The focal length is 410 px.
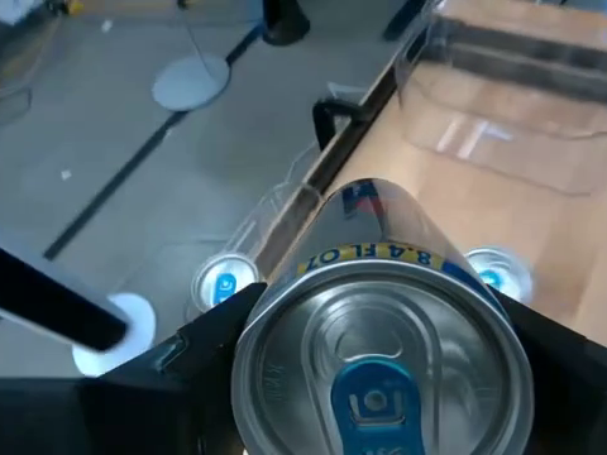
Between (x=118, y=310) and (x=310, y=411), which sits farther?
(x=118, y=310)

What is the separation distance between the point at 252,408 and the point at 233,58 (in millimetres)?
2246

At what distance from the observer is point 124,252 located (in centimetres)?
158.3

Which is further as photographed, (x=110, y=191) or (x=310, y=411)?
(x=110, y=191)

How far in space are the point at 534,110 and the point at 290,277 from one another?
21.75 inches

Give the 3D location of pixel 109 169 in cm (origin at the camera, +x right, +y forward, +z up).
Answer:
(-86.8, 184.4, 25.7)

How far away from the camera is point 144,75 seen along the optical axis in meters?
2.167

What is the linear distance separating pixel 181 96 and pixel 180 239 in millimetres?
829

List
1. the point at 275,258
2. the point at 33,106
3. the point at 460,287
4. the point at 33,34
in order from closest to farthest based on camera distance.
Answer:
1. the point at 460,287
2. the point at 275,258
3. the point at 33,106
4. the point at 33,34

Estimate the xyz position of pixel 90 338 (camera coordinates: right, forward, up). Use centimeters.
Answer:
(-65.5, 125.9, -34.0)

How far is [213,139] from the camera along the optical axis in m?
1.825

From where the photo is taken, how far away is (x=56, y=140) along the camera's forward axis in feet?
6.617

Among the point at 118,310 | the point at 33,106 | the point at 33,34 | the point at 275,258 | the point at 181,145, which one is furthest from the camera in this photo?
the point at 33,34

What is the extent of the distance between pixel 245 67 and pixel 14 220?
126.3 cm

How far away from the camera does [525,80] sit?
529 mm

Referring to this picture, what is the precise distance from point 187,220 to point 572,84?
1368 millimetres

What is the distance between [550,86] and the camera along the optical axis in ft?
1.699

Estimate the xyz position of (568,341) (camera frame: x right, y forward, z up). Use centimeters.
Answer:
(4.6, 6.9, -2.0)

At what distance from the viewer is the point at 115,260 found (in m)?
1.567

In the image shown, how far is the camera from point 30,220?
1765 millimetres

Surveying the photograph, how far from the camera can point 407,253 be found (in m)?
0.076

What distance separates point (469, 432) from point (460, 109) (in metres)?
0.534
